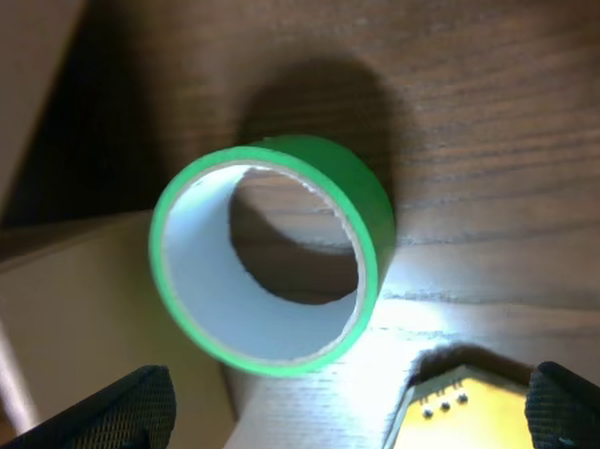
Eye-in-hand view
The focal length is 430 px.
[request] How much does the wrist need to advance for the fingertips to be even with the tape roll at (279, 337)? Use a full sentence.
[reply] The fingertips would draw level with the tape roll at (279, 337) after a forward move of 3.1 in.
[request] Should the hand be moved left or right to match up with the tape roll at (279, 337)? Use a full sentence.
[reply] To bring the tool in line with the tape roll at (279, 337), nudge it left.
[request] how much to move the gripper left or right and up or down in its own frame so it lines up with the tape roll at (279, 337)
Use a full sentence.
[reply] To center the tape roll at (279, 337) on the tool axis, the gripper moves 1.2 in left and 1.8 in down.
